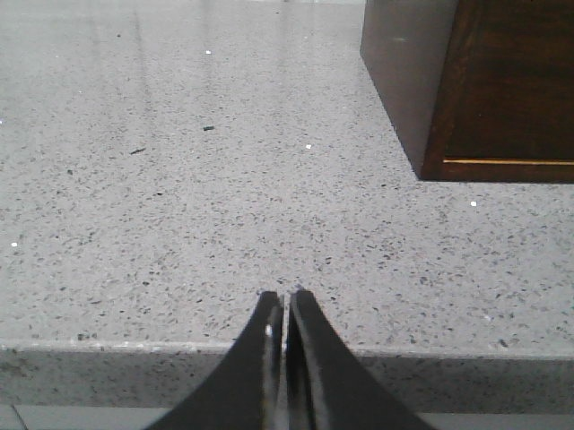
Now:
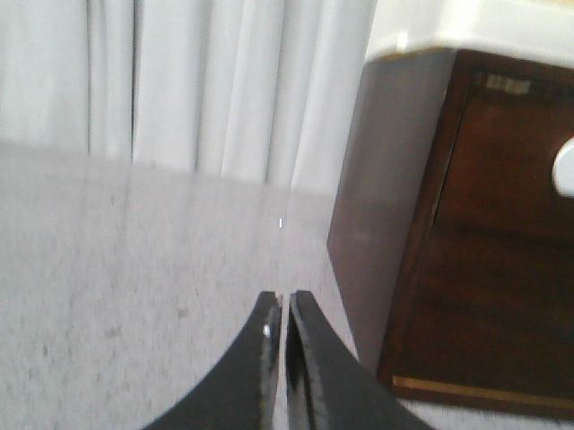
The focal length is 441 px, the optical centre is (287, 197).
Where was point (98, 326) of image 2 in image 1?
[122, 148]
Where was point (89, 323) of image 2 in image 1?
[112, 147]
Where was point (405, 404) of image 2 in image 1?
[458, 184]
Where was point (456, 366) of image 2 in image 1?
[518, 136]
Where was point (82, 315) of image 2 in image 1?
[105, 140]
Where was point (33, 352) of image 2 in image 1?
[60, 176]
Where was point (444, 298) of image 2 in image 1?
[507, 54]
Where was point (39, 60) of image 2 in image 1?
out of view
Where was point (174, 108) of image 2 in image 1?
out of view
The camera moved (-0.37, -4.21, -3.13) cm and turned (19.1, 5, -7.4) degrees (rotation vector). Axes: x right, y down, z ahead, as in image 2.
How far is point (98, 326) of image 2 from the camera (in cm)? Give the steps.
In image 1: (122, 148)
Lens distortion: small
With the camera's turn undone = (122, 148) rotated by (-19.1, -5, 7.4) degrees = (73, 273)
Shift in y = 273 - 326 = -53 px
Pixels from centre = 273 - 197 = 76 px
Depth = (focal length · move down - pixels from centre · move ahead) / shift = (441 · (-4.21) - 76 · (-3.13)) / (-53) = (-1856.61 - (-237.88)) / (-53) = -1618.73 / (-53) = 30.5 cm
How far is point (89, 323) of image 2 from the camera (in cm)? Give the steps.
In image 1: (112, 147)
Lens distortion: small
With the camera's turn undone = (112, 147) rotated by (-19.1, -5, 7.4) degrees = (62, 270)
Shift in y = 270 - 323 = -53 px
Pixels from centre = 270 - 197 = 73 px
Depth = (focal length · move down - pixels from centre · move ahead) / shift = (441 · (-4.21) - 73 · (-3.13)) / (-53) = (-1856.61 - (-228.49)) / (-53) = -1628.12 / (-53) = 30.7 cm
